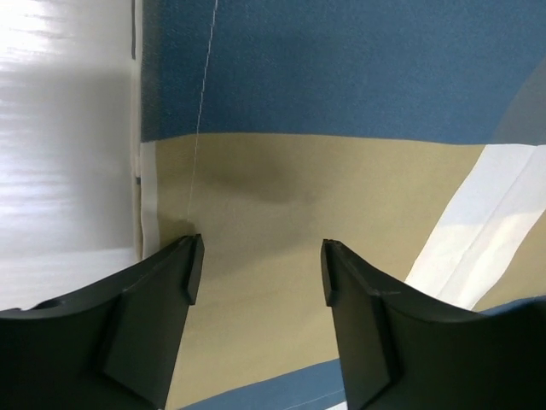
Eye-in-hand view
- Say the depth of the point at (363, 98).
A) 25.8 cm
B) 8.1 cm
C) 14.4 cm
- C
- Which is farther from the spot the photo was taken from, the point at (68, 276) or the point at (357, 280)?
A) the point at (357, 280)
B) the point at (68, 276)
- B
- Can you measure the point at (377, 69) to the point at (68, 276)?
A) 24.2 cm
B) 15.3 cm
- B
